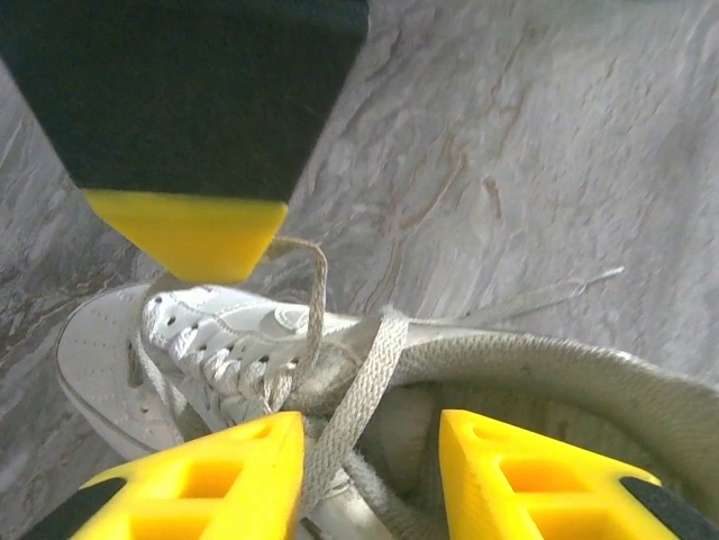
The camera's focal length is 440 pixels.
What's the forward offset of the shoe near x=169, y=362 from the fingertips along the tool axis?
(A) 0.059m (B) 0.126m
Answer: A
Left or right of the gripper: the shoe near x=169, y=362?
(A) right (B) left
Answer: B
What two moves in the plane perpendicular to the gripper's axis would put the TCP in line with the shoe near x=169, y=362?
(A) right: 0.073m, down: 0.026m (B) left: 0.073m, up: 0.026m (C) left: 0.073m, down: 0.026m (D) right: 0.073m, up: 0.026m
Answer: C
